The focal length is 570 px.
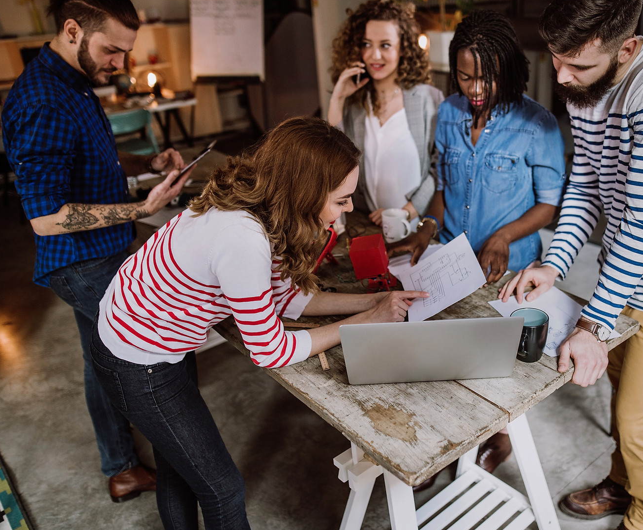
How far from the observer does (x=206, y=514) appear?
1.41 m

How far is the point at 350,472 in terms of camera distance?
1.53 m

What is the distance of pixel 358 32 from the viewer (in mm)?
2116

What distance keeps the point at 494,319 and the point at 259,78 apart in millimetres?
5395

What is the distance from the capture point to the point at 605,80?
127 cm

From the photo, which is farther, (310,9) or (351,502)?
(310,9)

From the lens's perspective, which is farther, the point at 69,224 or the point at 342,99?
the point at 342,99

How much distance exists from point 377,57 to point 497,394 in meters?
1.36

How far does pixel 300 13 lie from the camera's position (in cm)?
595

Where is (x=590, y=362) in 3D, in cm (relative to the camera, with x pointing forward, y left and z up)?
(122, -58, -21)

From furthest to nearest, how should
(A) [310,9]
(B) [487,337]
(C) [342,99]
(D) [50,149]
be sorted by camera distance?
(A) [310,9]
(C) [342,99]
(D) [50,149]
(B) [487,337]

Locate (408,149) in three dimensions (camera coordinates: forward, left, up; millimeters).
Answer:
(2113, -327, 435)

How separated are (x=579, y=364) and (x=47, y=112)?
1502 millimetres

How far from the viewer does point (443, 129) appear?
6.17 ft

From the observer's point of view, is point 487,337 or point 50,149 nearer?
point 487,337

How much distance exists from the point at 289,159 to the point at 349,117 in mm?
1157

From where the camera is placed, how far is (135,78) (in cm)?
649

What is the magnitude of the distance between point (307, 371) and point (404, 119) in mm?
1164

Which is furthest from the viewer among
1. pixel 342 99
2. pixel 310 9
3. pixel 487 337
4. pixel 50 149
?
pixel 310 9

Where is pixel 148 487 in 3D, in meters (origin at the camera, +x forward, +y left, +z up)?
(2.13, 0.64, -0.83)

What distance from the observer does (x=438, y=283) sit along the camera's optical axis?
1404 millimetres

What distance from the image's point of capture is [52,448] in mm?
2435

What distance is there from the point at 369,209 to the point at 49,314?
2.32 m
